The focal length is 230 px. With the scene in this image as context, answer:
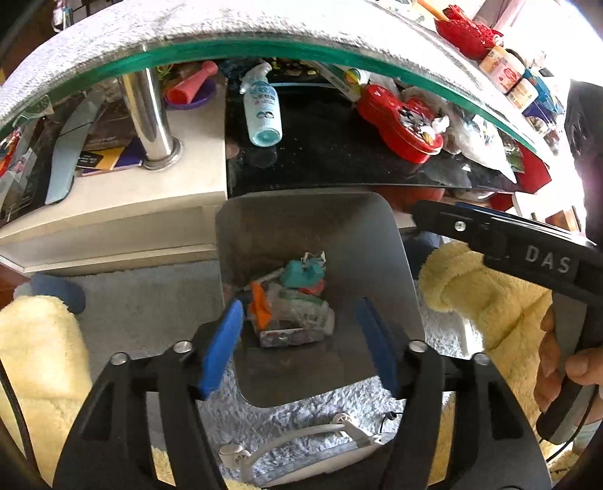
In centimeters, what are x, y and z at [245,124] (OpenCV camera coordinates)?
(-7.3, -15.3, 26.6)

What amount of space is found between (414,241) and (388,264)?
0.31 m

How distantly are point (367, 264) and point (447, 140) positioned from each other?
33.3cm

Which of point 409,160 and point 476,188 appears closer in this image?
point 409,160

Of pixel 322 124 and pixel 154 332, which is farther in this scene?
pixel 154 332

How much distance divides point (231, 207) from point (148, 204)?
95 millimetres

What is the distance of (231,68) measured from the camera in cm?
27.3

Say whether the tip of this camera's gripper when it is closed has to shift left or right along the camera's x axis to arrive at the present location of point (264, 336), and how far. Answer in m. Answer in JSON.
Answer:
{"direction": "left", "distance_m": 0.031}

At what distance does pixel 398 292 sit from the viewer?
0.726ft

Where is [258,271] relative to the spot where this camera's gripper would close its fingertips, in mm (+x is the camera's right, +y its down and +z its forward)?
(-38, -11, 66)

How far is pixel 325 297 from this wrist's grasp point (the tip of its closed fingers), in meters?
0.08

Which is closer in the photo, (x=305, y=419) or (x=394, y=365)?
(x=394, y=365)

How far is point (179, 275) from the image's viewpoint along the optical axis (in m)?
0.38

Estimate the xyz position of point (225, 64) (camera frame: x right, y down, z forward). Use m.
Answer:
(-0.119, -0.275, 0.266)

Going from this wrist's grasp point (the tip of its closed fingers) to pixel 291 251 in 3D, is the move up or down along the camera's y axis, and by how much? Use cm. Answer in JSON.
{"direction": "up", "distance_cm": 2.7}

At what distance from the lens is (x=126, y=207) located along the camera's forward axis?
0.632 ft

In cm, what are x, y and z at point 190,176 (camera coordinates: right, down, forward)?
(-11.7, -6.9, 21.6)

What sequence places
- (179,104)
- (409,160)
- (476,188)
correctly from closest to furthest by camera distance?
(179,104), (409,160), (476,188)

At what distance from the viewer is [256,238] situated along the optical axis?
0.20 metres

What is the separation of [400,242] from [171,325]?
0.39m

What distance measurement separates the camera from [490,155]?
1.090 feet

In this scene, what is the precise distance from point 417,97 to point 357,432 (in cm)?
60.3

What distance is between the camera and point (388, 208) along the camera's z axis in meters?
0.25

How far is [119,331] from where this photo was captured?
1.019 feet

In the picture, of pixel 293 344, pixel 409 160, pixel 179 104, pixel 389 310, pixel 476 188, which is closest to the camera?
pixel 293 344

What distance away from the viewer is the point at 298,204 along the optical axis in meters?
0.23

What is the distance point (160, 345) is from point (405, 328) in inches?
15.30
